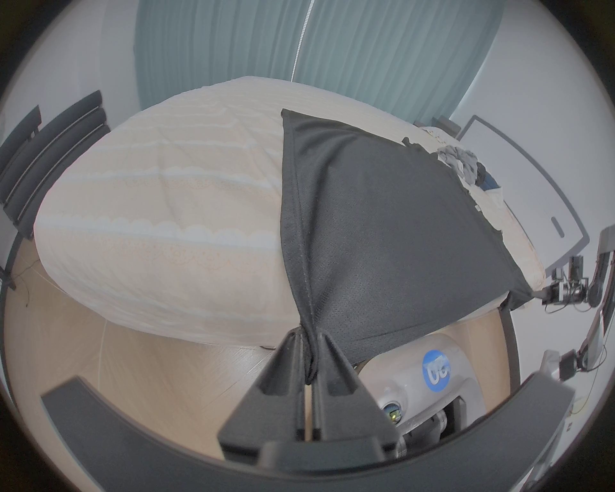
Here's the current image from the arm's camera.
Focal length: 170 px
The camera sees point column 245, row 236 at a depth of 12.9cm.
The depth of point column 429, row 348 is 27.6cm.
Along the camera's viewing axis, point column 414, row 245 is 18.0cm out.
